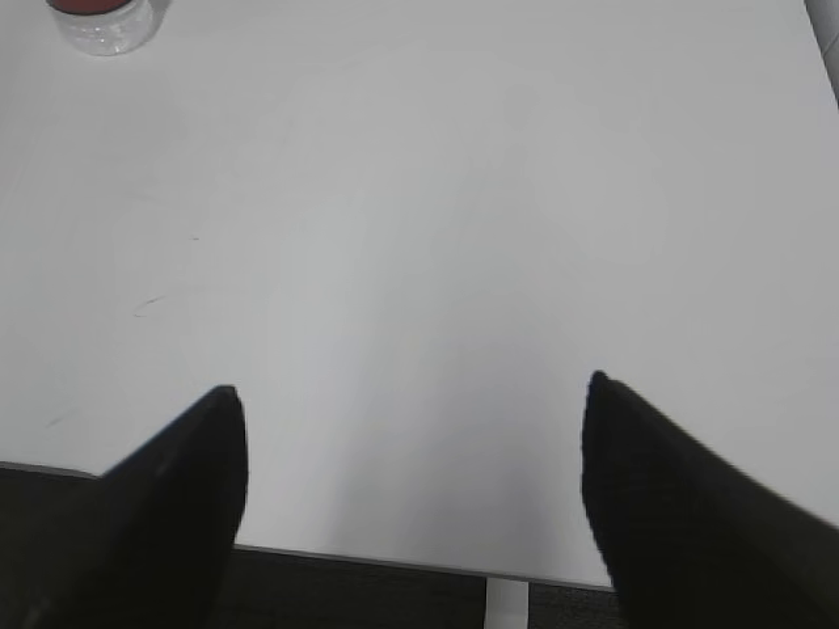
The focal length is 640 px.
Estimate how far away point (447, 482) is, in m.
0.31
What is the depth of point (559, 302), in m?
0.37
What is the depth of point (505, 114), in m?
0.43
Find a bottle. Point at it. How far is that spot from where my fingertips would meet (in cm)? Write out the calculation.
Where the fingertips would meet: pixel (416, 424), depth ≈ 12.1 cm
Bottle: pixel (102, 26), depth ≈ 41.4 cm
Forward = object depth - fingertip depth = 41.4 - 12.1 = 29.3 cm
Right of the fingertips ≈ -20.3 cm
Down from the fingertips ≈ -19.4 cm
Total distance = √(forward² + right² + down²) = √(29.3² + (-20.3)² + (-19.4)²) = 40.6 cm
